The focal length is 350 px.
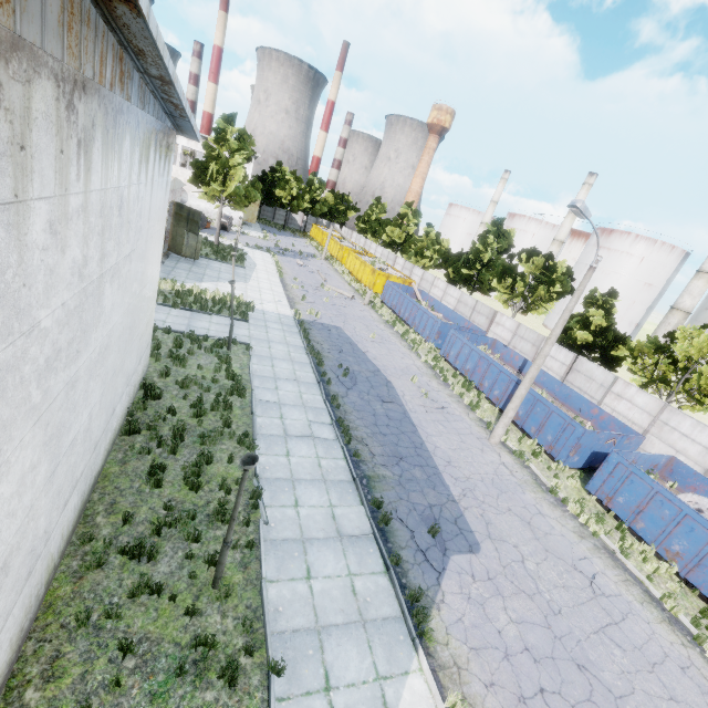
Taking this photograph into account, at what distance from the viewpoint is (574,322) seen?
32.1 metres

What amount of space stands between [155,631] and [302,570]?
297 cm

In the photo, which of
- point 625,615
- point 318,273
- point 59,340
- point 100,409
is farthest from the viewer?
point 318,273

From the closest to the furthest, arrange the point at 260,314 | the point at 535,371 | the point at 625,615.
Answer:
1. the point at 625,615
2. the point at 535,371
3. the point at 260,314

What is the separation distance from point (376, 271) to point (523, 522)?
30.4 m

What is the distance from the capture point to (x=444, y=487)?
41.0 feet

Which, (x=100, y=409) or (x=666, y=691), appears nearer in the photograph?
(x=100, y=409)

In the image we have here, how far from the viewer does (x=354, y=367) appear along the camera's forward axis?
19.4 m

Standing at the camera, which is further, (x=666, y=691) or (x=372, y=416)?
(x=372, y=416)

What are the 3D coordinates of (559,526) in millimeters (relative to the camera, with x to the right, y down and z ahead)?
(7305, 6124, 12602)

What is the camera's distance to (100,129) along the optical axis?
15.9 feet

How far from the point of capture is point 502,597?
9.14m

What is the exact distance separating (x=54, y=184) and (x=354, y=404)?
13.0 m

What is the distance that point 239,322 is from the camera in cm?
1997

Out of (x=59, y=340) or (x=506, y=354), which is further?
(x=506, y=354)

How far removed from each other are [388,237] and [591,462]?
4502 cm

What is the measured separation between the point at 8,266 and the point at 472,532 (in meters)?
12.1

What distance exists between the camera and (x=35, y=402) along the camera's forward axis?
4.43m

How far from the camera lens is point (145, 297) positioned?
399 inches

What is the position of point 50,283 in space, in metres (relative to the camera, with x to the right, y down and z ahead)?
(-3.63, -0.84, 4.23)

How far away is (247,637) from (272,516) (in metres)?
2.79

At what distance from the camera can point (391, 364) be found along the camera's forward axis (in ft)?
71.0

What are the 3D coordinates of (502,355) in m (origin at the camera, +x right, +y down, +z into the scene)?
(11.05, 0.12, 26.28)
